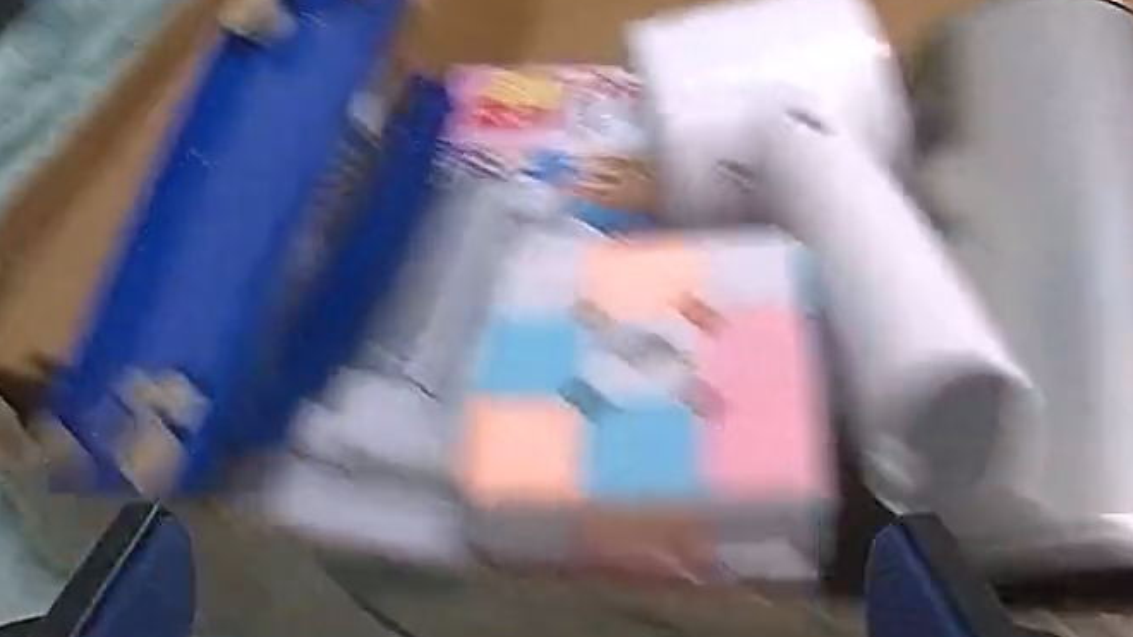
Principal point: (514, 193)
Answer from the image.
Find the silver cylinder in the camera frame (x right, y down, z forward) and report its coordinates in millimetres. [109, -16, 201]
